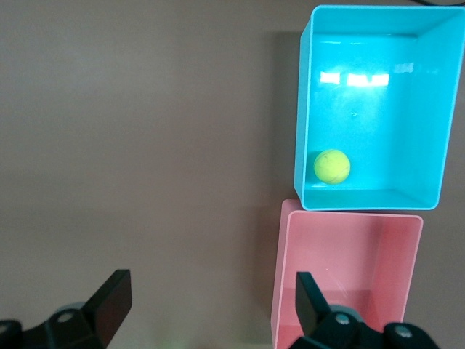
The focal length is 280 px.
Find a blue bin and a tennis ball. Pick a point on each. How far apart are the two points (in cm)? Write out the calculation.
Blue bin: at (380, 72), depth ~ 53.2 cm
Tennis ball: at (331, 166), depth ~ 50.8 cm
Gap in the image plane ~ 20.8 cm
Depth gap = 53.2 - 50.8 = 2.4 cm
Total distance = sqrt(gap in the image plane**2 + depth gap**2) = sqrt(20.8**2 + 2.4**2) = 20.9 cm
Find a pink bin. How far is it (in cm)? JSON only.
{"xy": [359, 256], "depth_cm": 60.8}
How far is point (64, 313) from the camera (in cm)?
10.8
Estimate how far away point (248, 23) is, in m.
0.507
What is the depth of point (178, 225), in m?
0.582
